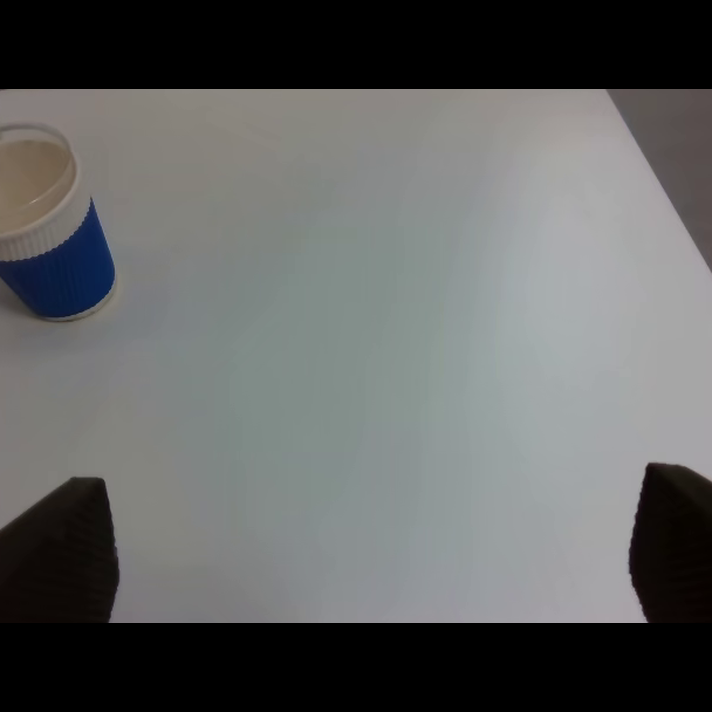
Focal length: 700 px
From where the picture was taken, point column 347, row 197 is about 511 mm away.
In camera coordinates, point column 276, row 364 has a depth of 423 mm.
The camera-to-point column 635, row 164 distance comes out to 517 mm.
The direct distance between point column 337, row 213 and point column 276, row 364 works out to 136 mm.
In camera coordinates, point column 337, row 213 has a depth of 501 mm.
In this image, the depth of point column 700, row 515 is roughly 102 mm.
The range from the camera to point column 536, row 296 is 446 mm.
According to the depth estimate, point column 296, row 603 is 337 mm from the camera.
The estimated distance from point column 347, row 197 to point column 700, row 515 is 435 mm.
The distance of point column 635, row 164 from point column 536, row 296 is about 152 mm.
